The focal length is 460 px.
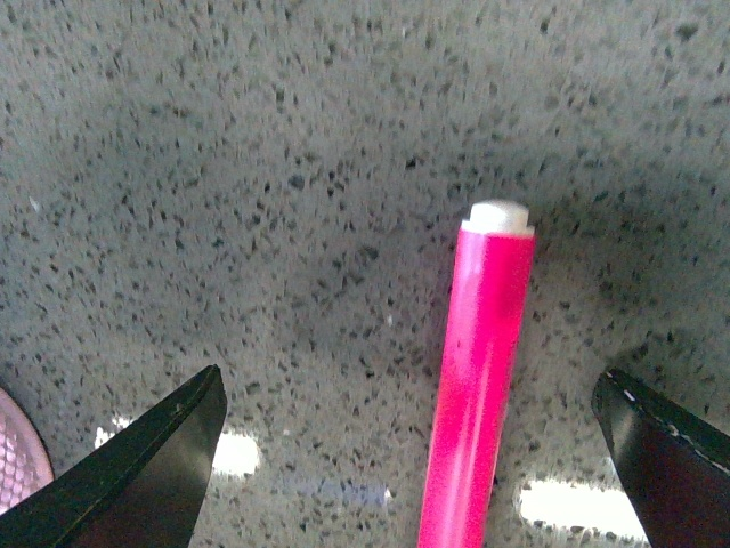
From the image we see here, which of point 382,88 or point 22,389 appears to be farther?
point 22,389

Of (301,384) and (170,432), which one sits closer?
(170,432)

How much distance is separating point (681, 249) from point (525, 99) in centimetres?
4.6

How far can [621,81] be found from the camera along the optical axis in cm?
9.2

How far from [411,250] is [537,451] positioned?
57mm

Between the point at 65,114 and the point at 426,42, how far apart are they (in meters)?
0.093

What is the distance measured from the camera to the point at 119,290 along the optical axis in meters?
0.123

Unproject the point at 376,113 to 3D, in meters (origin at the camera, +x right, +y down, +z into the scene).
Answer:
(0.003, -0.037, 0.102)

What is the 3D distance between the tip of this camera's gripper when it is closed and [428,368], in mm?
12

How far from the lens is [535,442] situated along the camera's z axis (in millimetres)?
109

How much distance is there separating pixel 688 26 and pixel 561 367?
0.074 m

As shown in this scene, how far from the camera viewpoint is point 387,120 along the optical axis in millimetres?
102

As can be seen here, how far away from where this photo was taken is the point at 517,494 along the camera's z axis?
4.41 inches

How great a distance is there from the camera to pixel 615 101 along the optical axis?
0.304 ft

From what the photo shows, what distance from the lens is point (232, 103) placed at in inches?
4.22

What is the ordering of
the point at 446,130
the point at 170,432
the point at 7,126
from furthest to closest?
the point at 7,126 → the point at 446,130 → the point at 170,432

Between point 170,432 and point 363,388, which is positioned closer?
point 170,432

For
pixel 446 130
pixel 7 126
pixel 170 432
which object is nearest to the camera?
pixel 170 432

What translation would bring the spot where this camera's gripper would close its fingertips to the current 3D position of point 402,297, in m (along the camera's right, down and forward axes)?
(0.001, -0.018, 0.008)

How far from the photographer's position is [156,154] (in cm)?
11.3

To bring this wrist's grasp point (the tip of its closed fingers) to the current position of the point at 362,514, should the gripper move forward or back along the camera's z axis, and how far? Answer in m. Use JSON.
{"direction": "forward", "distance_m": 0.021}

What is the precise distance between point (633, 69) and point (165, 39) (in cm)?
10.4

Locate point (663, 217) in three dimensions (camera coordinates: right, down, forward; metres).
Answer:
(0.063, -0.013, 0.095)

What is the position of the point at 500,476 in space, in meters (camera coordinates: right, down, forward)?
(0.033, 0.049, 0.112)

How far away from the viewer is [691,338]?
0.322 feet

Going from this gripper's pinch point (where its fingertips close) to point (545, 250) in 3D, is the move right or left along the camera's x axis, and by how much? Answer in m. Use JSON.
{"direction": "right", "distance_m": 0.032}
